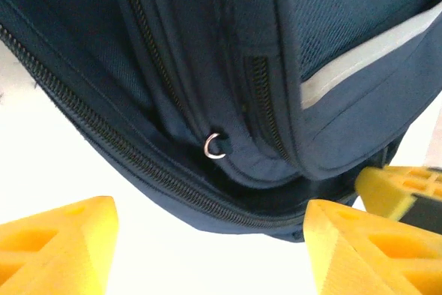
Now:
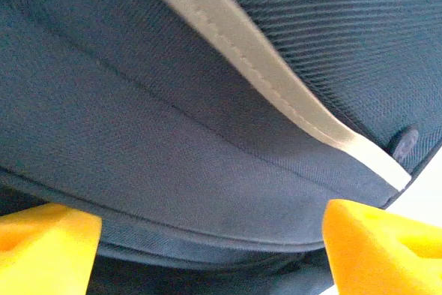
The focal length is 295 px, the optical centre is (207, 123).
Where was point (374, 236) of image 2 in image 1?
on the gripper
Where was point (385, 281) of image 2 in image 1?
on the gripper
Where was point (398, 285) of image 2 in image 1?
on the gripper
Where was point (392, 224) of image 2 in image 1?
on the gripper
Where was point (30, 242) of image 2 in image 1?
on the gripper
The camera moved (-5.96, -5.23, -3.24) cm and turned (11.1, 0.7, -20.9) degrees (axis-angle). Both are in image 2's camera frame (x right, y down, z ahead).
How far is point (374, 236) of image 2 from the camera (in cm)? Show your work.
Match in image 1: it moves with the camera, so can't triangulate
Estimated depth ≈ 6.7 cm
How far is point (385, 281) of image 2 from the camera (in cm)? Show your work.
Match in image 1: it moves with the camera, so can't triangulate
Estimated depth ≈ 6.2 cm
